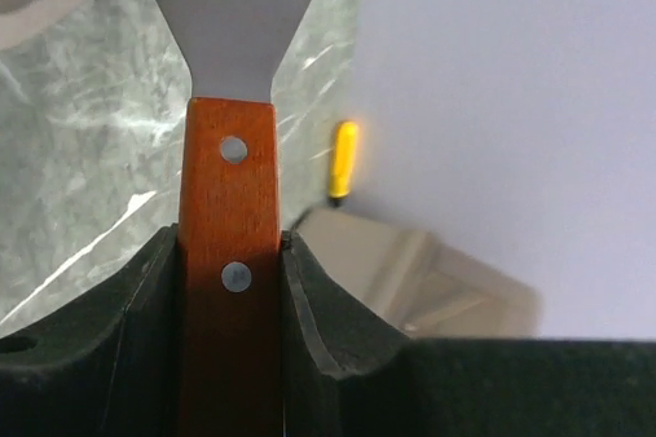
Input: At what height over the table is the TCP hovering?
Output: 9.6 centimetres
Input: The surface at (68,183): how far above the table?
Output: 0.0 centimetres
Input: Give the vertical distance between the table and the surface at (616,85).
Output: 20.5 centimetres
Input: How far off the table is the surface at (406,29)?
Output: 4.5 centimetres
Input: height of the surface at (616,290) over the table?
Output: 27.6 centimetres
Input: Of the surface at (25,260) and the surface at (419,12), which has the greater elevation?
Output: The surface at (419,12)
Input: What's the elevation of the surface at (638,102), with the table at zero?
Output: 22.3 centimetres
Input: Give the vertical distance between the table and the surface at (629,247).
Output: 26.7 centimetres
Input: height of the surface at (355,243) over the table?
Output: 6.3 centimetres
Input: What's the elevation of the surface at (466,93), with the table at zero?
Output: 10.5 centimetres
